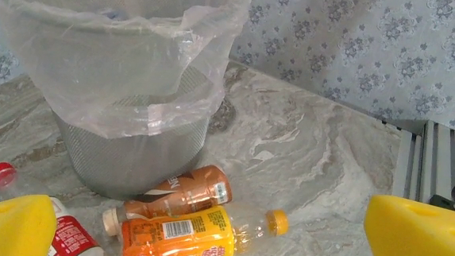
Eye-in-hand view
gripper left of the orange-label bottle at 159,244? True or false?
False.
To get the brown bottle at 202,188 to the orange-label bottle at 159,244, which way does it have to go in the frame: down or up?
Down.
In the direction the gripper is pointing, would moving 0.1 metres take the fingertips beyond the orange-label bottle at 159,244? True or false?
False.
